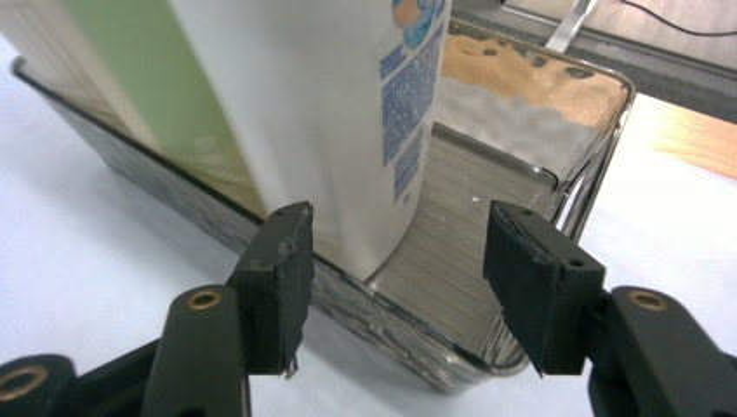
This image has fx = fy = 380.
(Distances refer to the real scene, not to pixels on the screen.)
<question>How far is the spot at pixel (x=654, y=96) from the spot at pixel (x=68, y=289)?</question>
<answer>~150 centimeters.</answer>
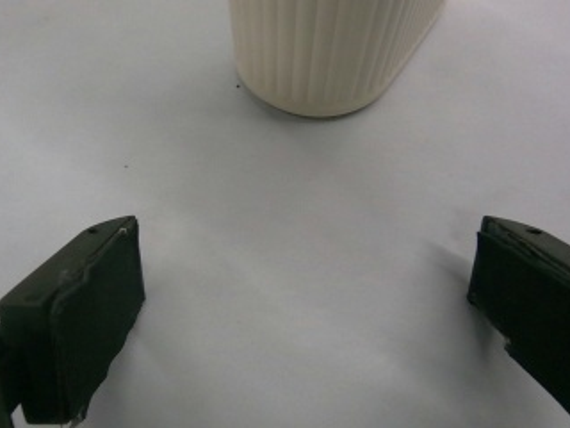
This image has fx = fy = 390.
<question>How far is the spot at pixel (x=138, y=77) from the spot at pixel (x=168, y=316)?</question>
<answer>~8 centimeters.</answer>
